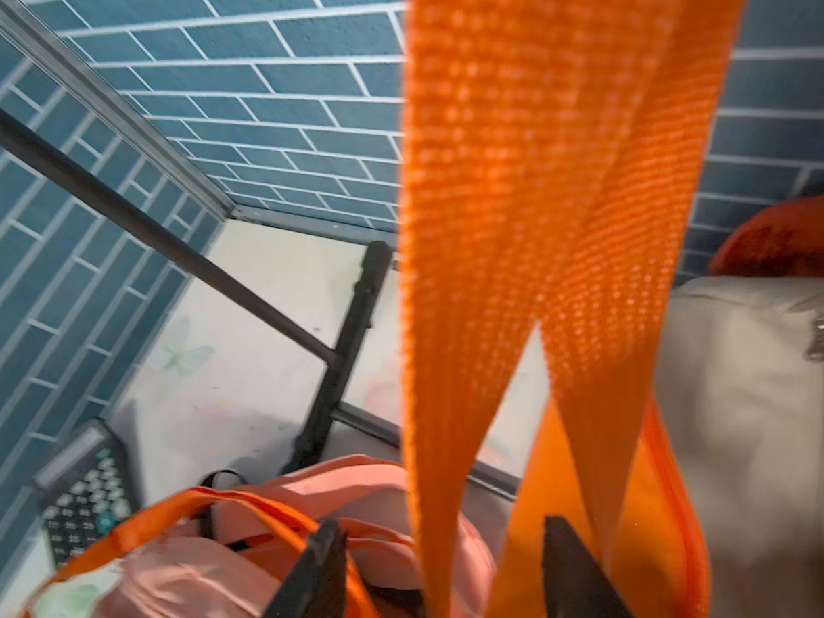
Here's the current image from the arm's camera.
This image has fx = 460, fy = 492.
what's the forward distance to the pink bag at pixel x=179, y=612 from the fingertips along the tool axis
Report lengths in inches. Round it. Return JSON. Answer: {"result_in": 6}
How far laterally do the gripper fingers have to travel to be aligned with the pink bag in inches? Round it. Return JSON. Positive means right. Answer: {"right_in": -8}
